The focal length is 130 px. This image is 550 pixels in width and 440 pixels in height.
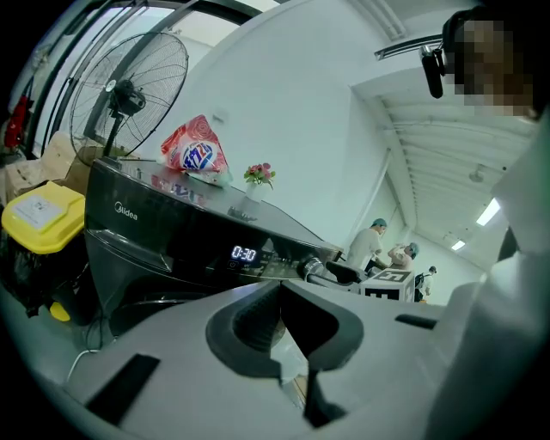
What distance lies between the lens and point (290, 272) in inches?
10.93

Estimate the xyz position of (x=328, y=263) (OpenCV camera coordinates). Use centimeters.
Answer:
(12.9, 11.7, 30.3)

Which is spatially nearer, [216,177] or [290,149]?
[216,177]

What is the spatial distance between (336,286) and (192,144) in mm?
509

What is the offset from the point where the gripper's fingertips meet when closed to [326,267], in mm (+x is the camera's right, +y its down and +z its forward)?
(118, 78, 201)

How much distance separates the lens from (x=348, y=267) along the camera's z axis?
10.95 inches

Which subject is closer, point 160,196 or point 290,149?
point 160,196

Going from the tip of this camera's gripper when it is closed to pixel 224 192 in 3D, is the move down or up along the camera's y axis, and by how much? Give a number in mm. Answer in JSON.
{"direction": "up", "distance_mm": 125}

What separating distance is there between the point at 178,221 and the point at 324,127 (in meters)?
1.296

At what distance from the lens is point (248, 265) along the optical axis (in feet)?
0.733

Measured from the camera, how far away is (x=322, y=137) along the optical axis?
3.363 ft

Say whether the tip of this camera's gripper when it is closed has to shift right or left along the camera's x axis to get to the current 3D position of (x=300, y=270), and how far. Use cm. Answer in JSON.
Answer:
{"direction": "right", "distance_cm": 4.7}

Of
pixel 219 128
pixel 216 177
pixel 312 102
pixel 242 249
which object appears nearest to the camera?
pixel 242 249

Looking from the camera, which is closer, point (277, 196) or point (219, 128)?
point (219, 128)

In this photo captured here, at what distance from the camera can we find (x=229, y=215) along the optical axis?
0.194 m

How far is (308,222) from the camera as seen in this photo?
50.34 inches

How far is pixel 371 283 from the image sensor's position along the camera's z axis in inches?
6.18

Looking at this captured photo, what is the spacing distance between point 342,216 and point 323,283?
1.450 metres

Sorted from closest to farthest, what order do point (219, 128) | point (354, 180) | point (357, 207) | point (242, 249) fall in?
point (242, 249)
point (219, 128)
point (354, 180)
point (357, 207)

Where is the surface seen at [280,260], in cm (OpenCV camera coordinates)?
(0.7, 8.9, 25.3)

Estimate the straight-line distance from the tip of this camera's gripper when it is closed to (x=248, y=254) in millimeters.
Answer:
122

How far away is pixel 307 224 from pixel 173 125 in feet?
4.476

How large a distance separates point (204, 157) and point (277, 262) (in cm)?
34.6

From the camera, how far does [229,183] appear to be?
45.2 centimetres

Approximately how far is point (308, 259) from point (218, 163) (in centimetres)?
36.9

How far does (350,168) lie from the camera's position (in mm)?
1286

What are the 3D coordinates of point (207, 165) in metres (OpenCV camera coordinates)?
(-0.201, -0.149, 0.335)
